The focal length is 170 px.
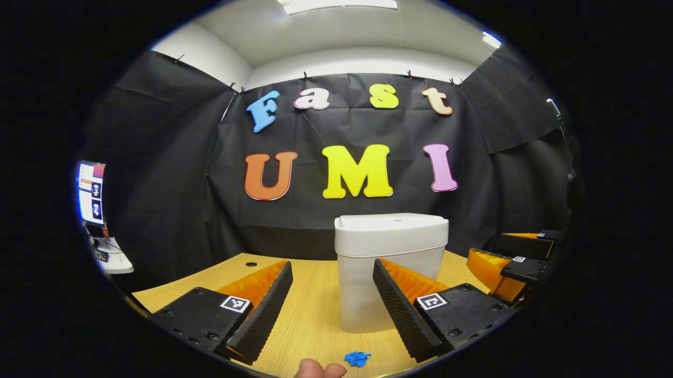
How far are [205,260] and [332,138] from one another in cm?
104.1

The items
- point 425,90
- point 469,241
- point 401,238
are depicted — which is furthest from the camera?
point 425,90

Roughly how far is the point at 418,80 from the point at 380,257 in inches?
51.87

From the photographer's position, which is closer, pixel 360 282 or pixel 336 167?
pixel 360 282

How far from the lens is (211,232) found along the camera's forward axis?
0.72 meters

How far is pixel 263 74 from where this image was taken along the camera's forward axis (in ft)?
3.05

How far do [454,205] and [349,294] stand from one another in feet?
2.64

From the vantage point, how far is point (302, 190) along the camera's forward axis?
2.602ft

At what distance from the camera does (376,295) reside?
0.21 metres

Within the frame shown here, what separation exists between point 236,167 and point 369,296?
915mm

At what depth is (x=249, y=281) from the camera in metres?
0.10

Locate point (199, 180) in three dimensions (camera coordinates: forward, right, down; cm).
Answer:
(69.7, -74.0, -7.4)

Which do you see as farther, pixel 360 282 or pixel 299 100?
pixel 299 100

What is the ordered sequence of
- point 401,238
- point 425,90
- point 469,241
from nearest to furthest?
point 401,238
point 469,241
point 425,90

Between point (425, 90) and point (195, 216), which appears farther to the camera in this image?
point (425, 90)

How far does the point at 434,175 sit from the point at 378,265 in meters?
0.80

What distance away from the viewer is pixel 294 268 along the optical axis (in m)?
0.61

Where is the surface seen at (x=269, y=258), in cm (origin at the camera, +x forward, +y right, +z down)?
(70.5, -31.0, 35.5)

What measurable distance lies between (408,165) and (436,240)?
0.68 meters

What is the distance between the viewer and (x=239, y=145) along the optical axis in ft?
2.73

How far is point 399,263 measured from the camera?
201 mm

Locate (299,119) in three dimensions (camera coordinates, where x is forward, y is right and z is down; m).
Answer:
(0.848, -0.199, -0.465)

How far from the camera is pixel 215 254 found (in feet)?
2.34
